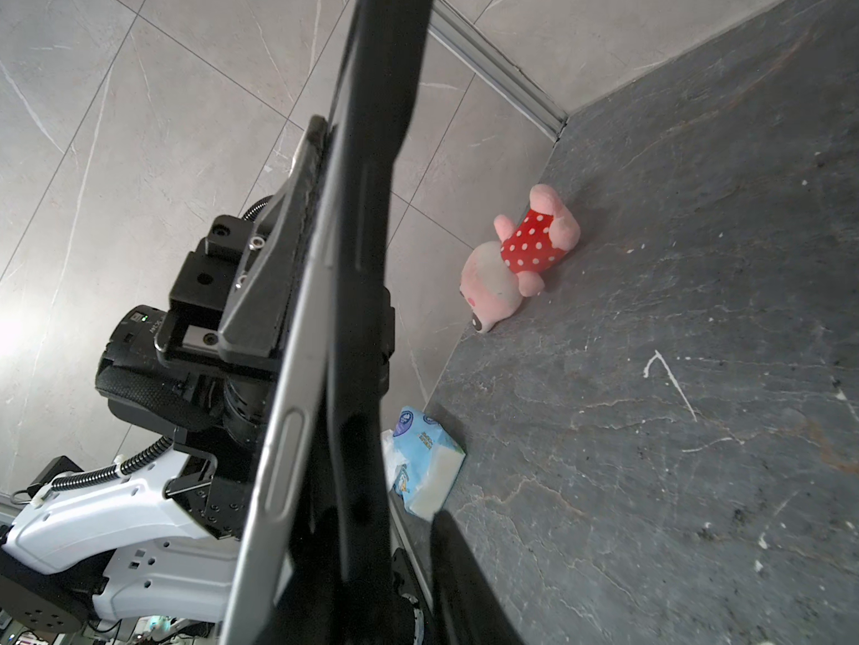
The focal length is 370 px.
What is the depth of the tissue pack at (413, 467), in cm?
48.6
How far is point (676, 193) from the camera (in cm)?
39.0
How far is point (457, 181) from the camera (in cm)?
71.9
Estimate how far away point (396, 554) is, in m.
0.08
